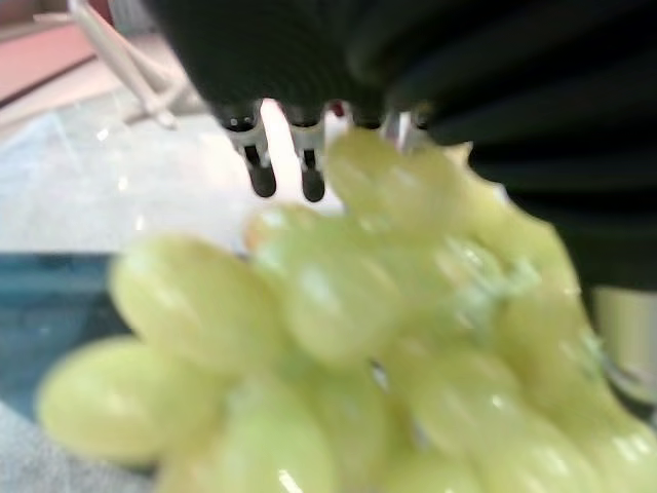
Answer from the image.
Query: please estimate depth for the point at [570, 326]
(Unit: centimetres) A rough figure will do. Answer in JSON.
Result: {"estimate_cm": 9}
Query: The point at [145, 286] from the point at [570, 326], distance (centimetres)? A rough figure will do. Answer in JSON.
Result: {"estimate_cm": 11}
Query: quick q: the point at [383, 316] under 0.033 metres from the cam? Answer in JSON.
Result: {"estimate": false}
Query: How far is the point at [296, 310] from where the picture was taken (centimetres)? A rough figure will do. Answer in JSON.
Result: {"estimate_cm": 8}
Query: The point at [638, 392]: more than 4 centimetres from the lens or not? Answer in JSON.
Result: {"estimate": true}
